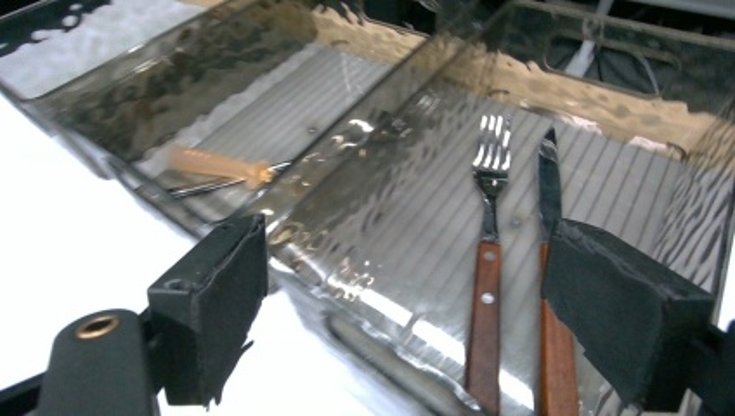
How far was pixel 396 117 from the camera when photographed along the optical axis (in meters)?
0.22

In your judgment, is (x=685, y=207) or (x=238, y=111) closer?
(x=685, y=207)

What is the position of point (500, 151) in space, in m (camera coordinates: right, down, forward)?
(0.099, -0.042, 0.281)

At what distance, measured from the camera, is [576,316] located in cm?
8.3

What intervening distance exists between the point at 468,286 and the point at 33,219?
12.47 inches

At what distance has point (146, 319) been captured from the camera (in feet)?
0.21

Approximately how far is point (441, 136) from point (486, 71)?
7.2 cm

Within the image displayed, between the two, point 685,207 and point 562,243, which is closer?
point 562,243

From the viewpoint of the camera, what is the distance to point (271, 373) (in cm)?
19.8

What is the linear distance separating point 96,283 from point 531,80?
34.8 centimetres

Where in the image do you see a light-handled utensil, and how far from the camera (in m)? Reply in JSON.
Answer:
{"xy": [217, 163], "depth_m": 0.283}

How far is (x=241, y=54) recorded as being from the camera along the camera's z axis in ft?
1.12

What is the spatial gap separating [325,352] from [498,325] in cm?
9.4

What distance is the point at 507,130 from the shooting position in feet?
0.97

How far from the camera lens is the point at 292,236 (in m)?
0.18

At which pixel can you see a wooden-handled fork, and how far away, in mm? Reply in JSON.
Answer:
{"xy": [487, 260], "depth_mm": 221}

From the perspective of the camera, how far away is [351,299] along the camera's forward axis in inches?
8.68

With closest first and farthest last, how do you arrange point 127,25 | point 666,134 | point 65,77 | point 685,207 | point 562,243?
point 562,243 → point 685,207 → point 666,134 → point 65,77 → point 127,25

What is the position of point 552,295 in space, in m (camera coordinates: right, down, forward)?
(0.046, 0.022, 0.092)
